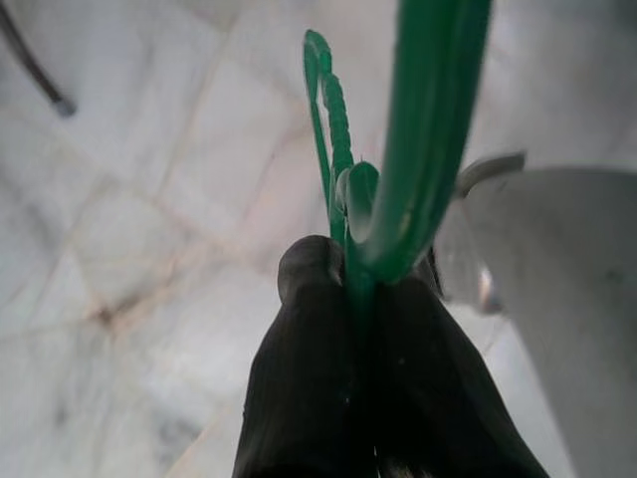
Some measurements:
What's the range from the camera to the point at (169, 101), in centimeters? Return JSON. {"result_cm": 61.4}
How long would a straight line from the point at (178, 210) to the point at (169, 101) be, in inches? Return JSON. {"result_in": 6.7}
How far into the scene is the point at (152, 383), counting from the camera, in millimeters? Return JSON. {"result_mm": 686}
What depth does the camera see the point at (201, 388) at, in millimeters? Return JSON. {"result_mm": 672}
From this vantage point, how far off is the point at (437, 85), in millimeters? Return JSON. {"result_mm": 71}
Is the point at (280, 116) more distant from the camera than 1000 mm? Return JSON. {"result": false}
